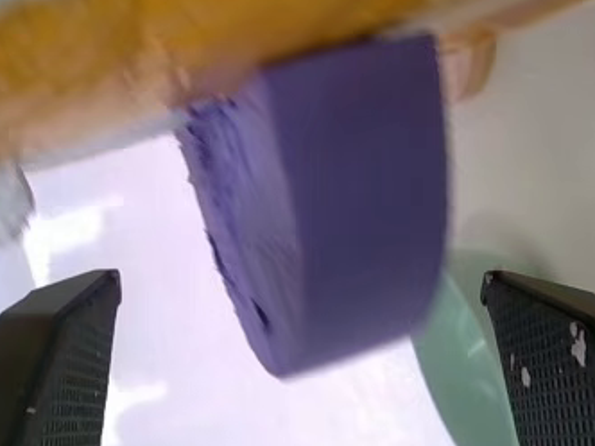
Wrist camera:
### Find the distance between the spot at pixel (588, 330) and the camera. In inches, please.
3.2 in

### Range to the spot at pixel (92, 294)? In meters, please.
0.087 m

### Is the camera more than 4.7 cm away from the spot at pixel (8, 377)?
Yes

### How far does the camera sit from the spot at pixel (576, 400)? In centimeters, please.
8.2 cm

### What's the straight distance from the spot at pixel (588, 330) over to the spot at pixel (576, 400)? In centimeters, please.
0.8 cm

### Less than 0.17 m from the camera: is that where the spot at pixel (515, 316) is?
Yes

